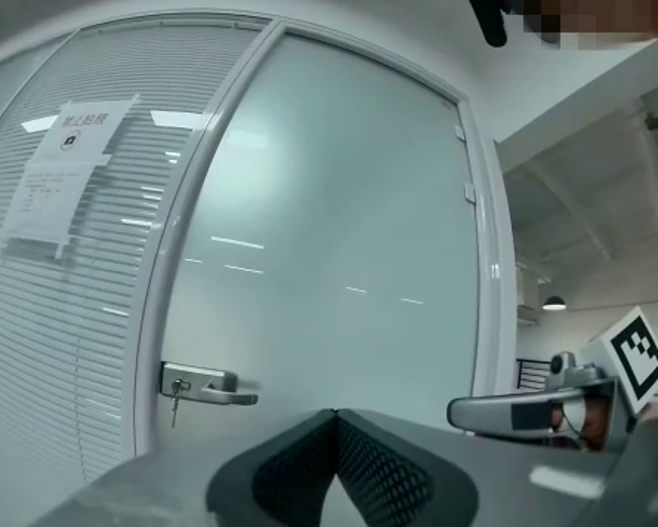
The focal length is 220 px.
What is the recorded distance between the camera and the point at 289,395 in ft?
1.483

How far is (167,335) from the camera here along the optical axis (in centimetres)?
41.0

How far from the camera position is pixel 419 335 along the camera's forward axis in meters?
0.587

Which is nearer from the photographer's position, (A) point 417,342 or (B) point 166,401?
(B) point 166,401

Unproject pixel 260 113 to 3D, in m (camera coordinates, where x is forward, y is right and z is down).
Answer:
(0.613, -0.202, -0.463)

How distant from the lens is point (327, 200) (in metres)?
0.603

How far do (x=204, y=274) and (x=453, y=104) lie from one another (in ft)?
4.413

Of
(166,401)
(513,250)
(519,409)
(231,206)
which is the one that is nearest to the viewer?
(519,409)

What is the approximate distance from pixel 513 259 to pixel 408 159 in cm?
54.5

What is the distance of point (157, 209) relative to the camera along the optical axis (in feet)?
1.374

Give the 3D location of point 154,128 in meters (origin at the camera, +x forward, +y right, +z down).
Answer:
(0.469, -0.457, -0.377)

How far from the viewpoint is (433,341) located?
0.597m

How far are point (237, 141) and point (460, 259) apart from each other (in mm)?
781

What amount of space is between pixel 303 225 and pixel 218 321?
31.0 cm

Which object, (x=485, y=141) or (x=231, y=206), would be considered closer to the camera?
(x=231, y=206)

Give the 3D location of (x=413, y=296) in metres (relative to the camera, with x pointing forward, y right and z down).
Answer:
(0.611, 0.241, 0.092)

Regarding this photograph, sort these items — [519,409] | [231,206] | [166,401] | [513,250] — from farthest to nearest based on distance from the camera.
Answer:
[513,250]
[231,206]
[166,401]
[519,409]

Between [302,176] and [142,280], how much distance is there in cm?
46.2

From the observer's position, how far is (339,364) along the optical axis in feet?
1.653

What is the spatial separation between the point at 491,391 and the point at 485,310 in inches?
10.84

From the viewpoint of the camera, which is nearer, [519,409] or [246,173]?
[519,409]

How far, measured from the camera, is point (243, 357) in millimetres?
448

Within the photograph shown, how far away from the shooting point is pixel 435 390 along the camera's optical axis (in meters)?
0.559
